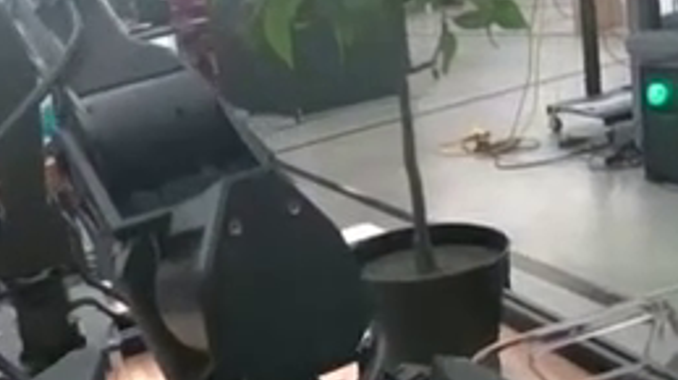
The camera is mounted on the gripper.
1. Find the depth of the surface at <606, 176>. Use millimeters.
4027 mm
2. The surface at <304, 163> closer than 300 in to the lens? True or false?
true
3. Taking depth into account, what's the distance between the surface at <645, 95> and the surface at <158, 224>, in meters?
3.671 m
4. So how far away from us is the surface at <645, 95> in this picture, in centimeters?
374.7 cm
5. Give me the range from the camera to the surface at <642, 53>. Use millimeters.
3744 mm
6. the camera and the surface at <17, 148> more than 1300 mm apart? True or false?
false
